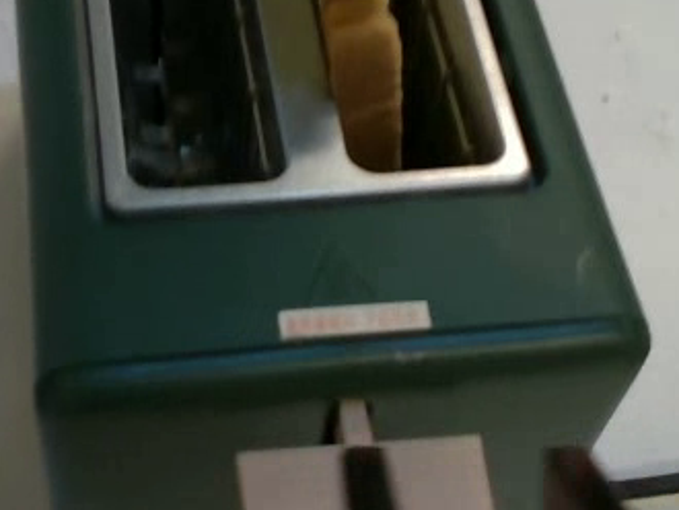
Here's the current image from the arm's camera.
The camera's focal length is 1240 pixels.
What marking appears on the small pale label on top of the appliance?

Blurry, reddish lettering.

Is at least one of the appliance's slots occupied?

Yes, one is occupied.

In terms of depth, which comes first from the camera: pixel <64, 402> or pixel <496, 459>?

Pixel <64, 402>.

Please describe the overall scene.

A dark green toaster with a silver-coloured metal surround stands on a pale surface. A slice of bread is visible in the right-hand slot, while the left-hand slot appears empty. Blurred dark shapes, possibly parts of a gripper, are visible at the bottom edge.

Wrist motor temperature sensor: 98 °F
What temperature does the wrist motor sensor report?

98 °F

